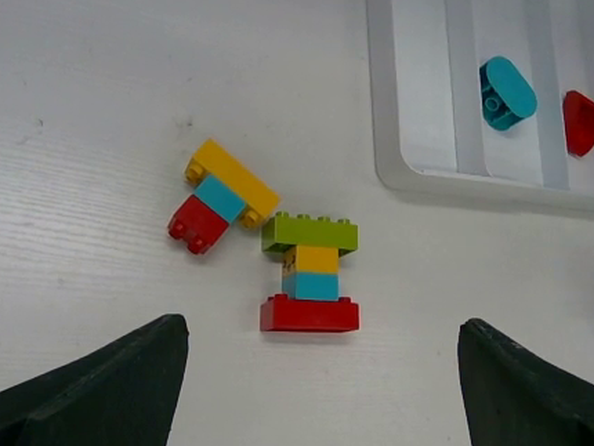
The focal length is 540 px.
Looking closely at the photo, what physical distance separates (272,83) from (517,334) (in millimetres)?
295

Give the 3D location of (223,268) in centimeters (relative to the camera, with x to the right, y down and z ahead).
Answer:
(-5.1, 3.2, 38.0)

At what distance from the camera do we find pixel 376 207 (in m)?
0.436

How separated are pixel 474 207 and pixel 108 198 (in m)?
0.299

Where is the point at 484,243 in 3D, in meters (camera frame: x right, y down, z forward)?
(0.165, 0.018, 0.465)

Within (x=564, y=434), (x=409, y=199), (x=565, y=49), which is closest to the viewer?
(x=564, y=434)

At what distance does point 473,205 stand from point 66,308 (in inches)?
13.09

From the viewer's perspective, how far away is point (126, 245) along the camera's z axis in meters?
0.363

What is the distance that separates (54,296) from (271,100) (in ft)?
0.687

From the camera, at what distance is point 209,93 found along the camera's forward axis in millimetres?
410

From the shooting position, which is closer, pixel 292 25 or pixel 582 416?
pixel 582 416

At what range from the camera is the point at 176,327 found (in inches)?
5.62

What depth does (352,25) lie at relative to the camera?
47.3 cm

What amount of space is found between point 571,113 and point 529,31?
0.096m

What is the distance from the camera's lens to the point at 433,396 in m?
0.411

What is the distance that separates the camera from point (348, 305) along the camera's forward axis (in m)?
0.371

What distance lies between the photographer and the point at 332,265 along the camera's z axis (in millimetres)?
375

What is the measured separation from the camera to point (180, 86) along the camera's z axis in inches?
15.91

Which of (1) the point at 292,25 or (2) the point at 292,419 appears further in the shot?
(1) the point at 292,25

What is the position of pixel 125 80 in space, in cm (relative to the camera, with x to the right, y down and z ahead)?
(-11.8, -9.8, 39.1)

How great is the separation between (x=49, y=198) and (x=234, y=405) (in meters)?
0.179

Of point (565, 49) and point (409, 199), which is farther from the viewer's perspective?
point (565, 49)

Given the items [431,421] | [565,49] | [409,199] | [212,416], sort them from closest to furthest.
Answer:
[212,416] < [431,421] < [409,199] < [565,49]
